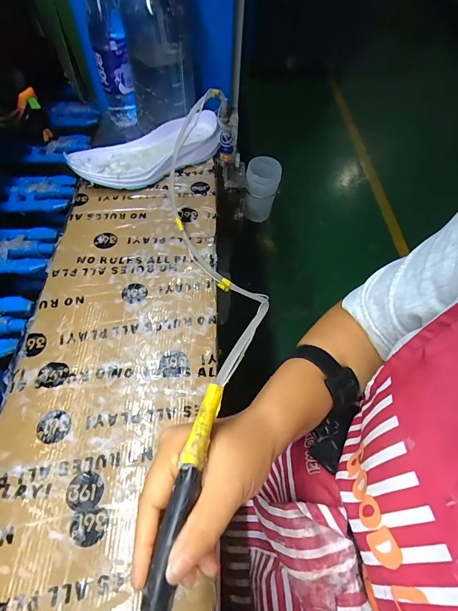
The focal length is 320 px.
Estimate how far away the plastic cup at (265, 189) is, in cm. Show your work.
Endpoints: (268, 156), (253, 221)
Actual size ≈ 15.0 cm
Size in the image = √((268 − 253)² + (221 − 156)²) = 67 px
Distance = focal length × actual size ÷ size in the image = 320 × 15.0 ÷ 67 = 71.6 cm
